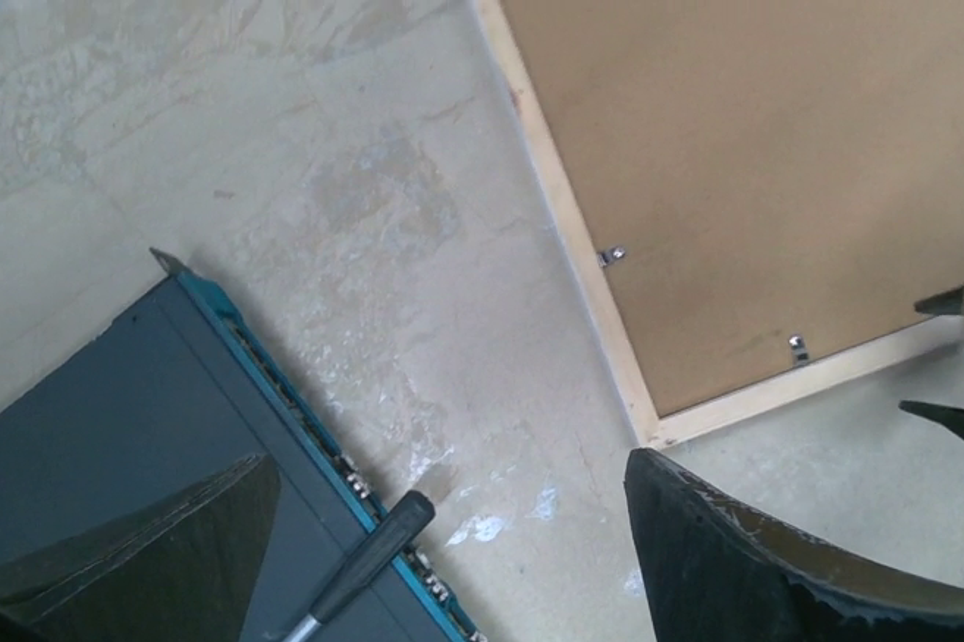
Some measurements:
the small metal clip at <797, 337> left-right relation to gripper:
right
the small metal clip at <797, 337> forward offset from the jaw tips along the gripper's axis (millimetres):
164
